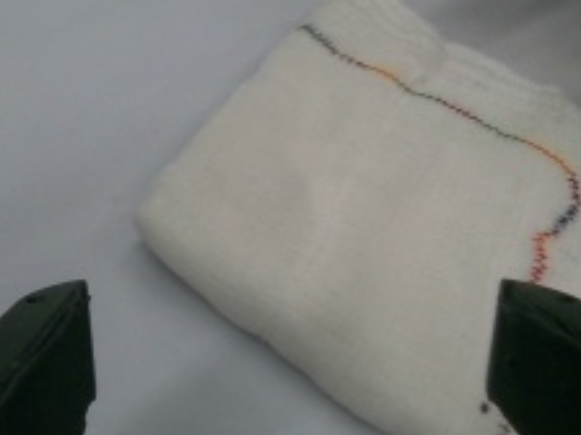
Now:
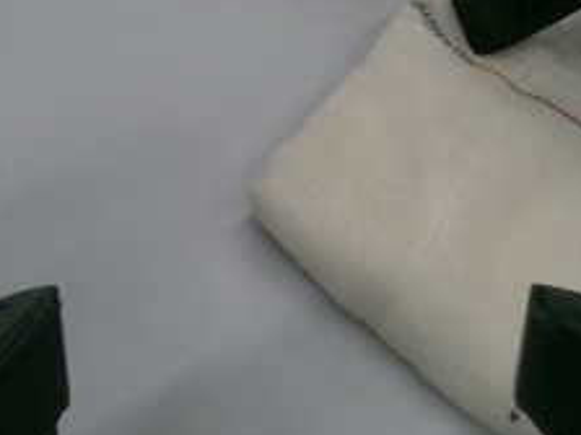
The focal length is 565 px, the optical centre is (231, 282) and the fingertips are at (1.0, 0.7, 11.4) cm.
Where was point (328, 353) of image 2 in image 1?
[223, 369]
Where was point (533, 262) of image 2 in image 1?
[418, 263]
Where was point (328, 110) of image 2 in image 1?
[215, 125]
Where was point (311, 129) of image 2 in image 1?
[196, 147]
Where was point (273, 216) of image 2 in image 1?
[157, 240]
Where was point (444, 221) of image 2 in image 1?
[329, 231]
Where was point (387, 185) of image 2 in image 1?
[270, 200]
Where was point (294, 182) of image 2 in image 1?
[176, 205]
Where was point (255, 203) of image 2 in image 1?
[141, 227]
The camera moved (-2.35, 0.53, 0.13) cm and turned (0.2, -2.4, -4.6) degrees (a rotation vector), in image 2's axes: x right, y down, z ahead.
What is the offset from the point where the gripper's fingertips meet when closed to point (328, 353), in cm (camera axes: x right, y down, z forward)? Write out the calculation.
In image 1: (223, 369)
Lens distortion: small
Corrected for the turn = (223, 369) rotated by (-0.2, 2.4, 4.6) degrees = (240, 371)
Disparity in x = 240 - 328 = -88 px
Pixels from centre = 240 - 231 = 9 px
Depth = (focal length × move right - pixels from centre × move ahead) / disparity = (565 × (-2.35) - 9 × 0.13) / (-88) = (-1327.75 - 1.17) / (-88) = -1328.92 / (-88) = 15.1 cm
Right of the camera = (x - centre x) × depth / focal length = (328 - 231) × 15.1 / 565 = 2.6 cm
Down from the camera = (y - centre y) × depth / focal length = (353 - 282) × 15.1 / 565 = 1.9 cm
Offset = (right, down, depth) - fingertips = (2.6, 1.9, 15.1) - (1.0, 0.7, 11.4) = (1.6, 1.2, 3.7) cm
Would closing now pinch that exact spot? no
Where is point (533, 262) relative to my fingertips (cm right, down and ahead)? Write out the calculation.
In image 1: (418, 263)
Lens distortion: small
Corrected for the turn = (418, 263) rotated by (-0.2, 2.4, 4.6) degrees = (445, 281)
Disparity in x = 445 - 533 = -88 px
Pixels from centre = 445 - 231 = 214 px
Depth = (focal length × move right - pixels from centre × move ahead) / disparity = (565 × (-2.35) - 214 × 0.13) / (-88) = (-1327.75 - 27.82) / (-88) = -1355.57 / (-88) = 15.4 cm
Right of the camera = (x - centre x) × depth / focal length = (533 - 231) × 15.4 / 565 = 8.2 cm
Down from the camera = (y - centre y) × depth / focal length = (262 - 282) × 15.4 / 565 = -0.5 cm
Offset = (right, down, depth) - fingertips = (8.2, -0.5, 15.4) - (1.0, 0.7, 11.4) = (7.2, -1.2, 4.0) cm
Would closing now pinch that exact spot? no
